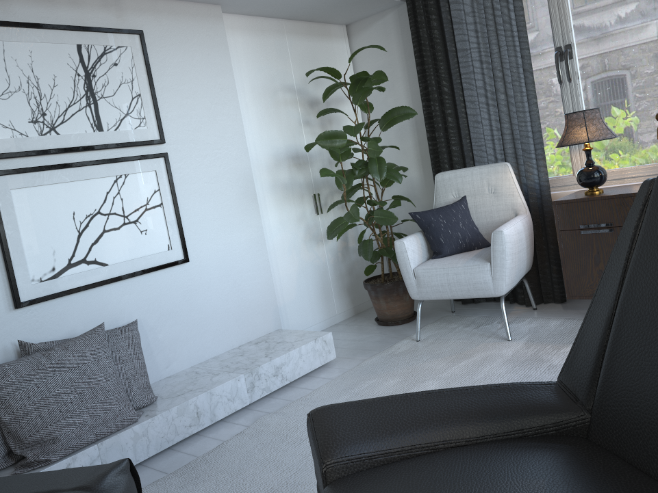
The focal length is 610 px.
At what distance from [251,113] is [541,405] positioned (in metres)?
2.55

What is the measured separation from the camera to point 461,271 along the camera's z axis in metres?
2.94

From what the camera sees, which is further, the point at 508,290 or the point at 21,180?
the point at 508,290

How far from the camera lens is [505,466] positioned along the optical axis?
1.09 meters

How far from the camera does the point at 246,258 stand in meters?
3.16

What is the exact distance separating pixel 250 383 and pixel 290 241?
110 centimetres

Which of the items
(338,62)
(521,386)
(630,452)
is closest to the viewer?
(630,452)

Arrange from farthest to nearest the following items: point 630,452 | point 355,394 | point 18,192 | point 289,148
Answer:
1. point 289,148
2. point 355,394
3. point 18,192
4. point 630,452

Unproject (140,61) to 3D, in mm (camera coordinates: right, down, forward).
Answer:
(-856, -843, 2731)

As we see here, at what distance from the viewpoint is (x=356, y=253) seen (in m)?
3.98

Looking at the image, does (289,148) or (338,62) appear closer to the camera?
(289,148)

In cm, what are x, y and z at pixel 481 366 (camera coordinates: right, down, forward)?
(64, 51, 259)

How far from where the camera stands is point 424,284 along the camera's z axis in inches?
120

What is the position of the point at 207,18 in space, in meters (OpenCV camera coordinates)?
(-0.62, -1.16, 3.05)

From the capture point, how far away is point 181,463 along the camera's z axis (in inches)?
87.2

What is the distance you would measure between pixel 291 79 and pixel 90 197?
155 centimetres

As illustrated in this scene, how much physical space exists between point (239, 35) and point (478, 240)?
67.7 inches

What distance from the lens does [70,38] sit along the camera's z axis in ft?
8.19

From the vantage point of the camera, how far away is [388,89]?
392cm

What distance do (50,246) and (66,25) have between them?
0.92 metres

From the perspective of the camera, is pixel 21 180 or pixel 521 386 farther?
pixel 21 180

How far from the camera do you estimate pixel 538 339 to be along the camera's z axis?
2814mm

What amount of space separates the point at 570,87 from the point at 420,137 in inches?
38.2
